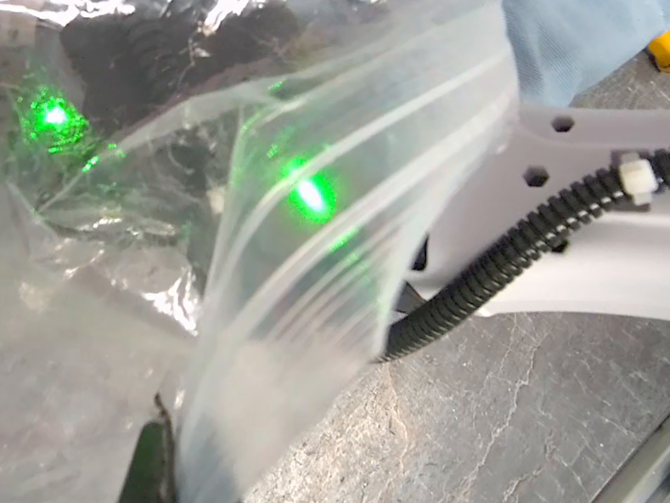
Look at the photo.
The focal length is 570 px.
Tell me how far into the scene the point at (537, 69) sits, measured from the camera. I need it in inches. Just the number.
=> 14.1
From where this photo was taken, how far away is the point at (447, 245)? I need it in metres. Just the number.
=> 0.194
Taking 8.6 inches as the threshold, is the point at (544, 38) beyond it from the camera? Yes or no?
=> yes
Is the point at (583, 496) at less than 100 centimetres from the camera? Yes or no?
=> yes
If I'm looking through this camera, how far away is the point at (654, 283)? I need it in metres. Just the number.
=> 0.179
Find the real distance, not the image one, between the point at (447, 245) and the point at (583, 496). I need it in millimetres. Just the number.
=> 315
